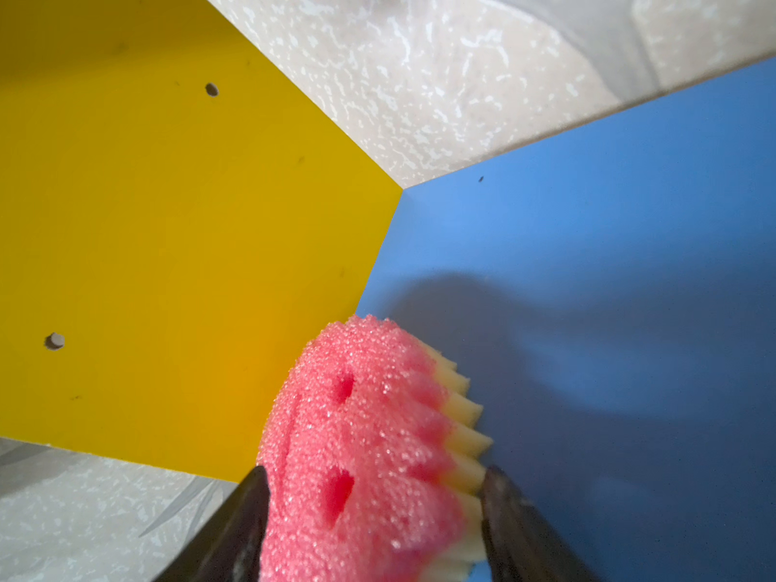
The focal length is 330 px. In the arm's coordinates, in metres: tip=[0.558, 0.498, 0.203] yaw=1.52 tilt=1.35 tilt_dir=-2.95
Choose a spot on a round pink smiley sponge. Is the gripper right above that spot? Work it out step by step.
Round pink smiley sponge: at (360, 444)
Where the gripper would land: (378, 483)
Gap right in the image ≈ -0.007 m
Gap up in the image ≈ 0.013 m
Image right, in the arm's axes = (cos(yaw), sin(yaw)) = (cos(1.52), sin(1.52)) = (0.051, 0.999)
Image up, in the arm's axes = (-sin(yaw), cos(yaw)) = (-0.999, 0.051)
Move = gap right × image right + gap up × image up = -0.007 × (0.051, 0.999) + 0.013 × (-0.999, 0.051) = (-0.013, -0.006) m
New position = tip + move = (0.558, 0.498) + (-0.013, -0.006) = (0.545, 0.492) m
Distance to move = √((-0.013)² + (-0.006)²) = 0.014 m
Lined up (within 0.02 m)? 0.014 < 0.02, so yes
